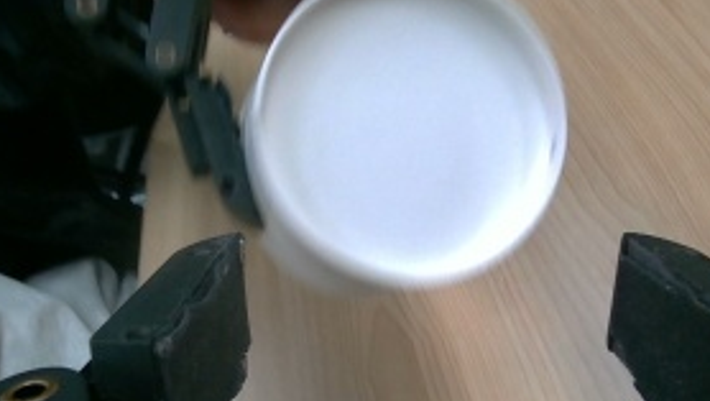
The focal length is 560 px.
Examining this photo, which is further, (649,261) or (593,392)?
(593,392)

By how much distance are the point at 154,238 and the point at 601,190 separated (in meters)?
0.244

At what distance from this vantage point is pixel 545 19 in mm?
361

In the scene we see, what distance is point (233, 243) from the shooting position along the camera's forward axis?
0.096 meters

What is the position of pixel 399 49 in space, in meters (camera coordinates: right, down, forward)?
(0.012, -0.039, 0.147)

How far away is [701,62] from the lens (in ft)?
0.987

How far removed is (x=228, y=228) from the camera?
31.4cm

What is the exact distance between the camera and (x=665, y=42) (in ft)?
1.047

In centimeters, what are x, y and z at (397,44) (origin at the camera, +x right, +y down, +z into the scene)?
(1.1, -4.0, 14.7)

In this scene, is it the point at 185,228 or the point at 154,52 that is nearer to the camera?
the point at 154,52

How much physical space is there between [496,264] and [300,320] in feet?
0.316

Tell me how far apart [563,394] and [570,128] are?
14.7cm

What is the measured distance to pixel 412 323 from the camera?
9.67 inches

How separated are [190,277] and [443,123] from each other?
86 millimetres

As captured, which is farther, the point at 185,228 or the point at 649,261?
the point at 185,228

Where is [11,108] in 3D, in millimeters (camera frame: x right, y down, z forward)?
(-179, -47, 302)

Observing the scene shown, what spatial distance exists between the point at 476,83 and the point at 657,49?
0.227m

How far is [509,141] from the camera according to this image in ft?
0.483

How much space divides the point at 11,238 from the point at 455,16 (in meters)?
0.295

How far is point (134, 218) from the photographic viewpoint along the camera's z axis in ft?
1.174

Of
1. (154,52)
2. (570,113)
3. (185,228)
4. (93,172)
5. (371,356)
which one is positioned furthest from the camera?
(93,172)

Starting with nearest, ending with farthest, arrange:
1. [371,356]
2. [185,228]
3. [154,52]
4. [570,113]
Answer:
[154,52], [371,356], [570,113], [185,228]

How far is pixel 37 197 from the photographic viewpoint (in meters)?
0.331
